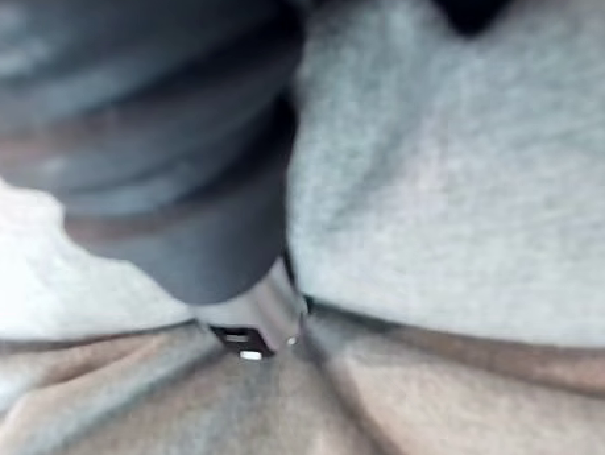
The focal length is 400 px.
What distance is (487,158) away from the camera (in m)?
0.066

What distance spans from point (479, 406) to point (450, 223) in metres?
0.034

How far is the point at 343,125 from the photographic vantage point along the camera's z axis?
0.069m

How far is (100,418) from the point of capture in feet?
0.250

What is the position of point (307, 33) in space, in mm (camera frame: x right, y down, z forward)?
(1, -30, 66)

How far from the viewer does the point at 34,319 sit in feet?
0.257

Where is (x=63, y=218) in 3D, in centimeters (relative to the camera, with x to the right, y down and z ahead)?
(-3.9, -0.2, 6.3)

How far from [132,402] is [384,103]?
0.076 meters

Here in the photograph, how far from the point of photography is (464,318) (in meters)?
0.072

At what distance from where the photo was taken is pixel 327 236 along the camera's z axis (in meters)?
0.075

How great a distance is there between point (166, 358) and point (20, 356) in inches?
1.30

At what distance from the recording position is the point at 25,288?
0.248ft

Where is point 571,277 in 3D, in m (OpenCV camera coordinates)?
(0.041, 0.008, 0.065)

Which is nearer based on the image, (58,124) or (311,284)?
(58,124)

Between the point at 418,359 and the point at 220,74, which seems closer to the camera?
the point at 220,74

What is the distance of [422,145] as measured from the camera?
0.068 metres

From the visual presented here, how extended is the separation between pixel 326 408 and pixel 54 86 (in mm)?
74

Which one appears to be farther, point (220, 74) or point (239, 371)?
point (239, 371)

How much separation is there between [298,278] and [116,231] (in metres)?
0.037

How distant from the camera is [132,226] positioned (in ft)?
0.195
